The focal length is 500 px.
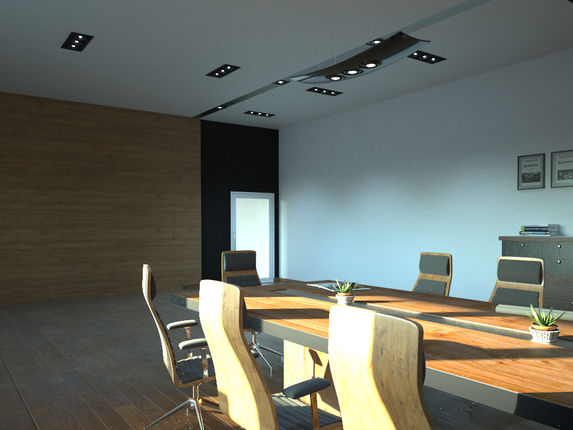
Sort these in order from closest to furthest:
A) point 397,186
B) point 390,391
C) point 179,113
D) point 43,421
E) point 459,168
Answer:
point 390,391 → point 43,421 → point 459,168 → point 397,186 → point 179,113

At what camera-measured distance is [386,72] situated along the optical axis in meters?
7.58

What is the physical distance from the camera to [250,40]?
20.5ft

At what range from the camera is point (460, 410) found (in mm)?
3701

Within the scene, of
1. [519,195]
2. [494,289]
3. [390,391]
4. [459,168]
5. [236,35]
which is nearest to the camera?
[390,391]

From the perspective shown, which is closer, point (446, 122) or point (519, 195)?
point (519, 195)

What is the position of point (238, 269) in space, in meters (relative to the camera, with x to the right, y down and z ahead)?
(-0.50, 0.33, 5.15)

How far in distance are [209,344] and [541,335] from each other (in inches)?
66.0

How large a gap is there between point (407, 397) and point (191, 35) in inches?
226

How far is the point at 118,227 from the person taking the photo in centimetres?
982

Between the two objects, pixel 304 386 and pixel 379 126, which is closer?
pixel 304 386

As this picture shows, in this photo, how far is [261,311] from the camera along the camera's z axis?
3.38m

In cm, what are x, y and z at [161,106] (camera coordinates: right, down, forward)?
(-245, -257, 972)

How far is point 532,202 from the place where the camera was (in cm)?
699

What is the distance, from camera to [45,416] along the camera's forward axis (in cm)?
361

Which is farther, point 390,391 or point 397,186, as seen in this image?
point 397,186

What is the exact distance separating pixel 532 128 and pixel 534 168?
1.88ft

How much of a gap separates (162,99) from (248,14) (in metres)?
4.12

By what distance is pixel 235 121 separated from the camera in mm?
11158

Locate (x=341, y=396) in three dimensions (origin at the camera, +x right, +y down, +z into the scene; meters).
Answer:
(0.19, 0.55, 1.71)

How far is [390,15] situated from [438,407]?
4142 mm

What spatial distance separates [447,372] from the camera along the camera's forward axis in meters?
1.98

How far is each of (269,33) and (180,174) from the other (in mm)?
5096
